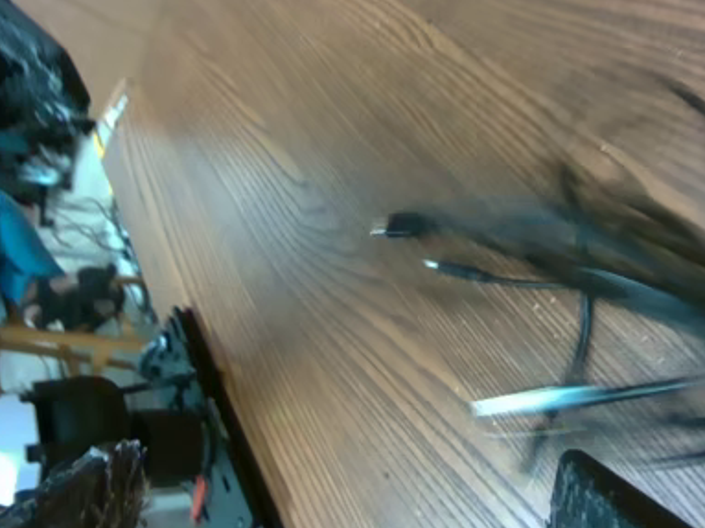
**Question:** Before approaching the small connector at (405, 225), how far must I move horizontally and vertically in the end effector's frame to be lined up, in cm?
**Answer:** right 3.4, then down 8.4

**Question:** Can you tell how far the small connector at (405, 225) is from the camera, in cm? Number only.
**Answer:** 42.5

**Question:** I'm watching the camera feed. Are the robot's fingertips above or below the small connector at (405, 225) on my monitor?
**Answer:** below

